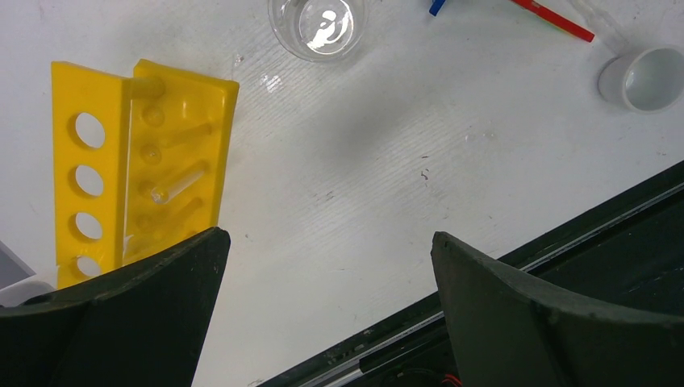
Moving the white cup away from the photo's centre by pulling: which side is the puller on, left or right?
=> Right.
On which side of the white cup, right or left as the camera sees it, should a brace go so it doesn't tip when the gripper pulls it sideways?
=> Left.
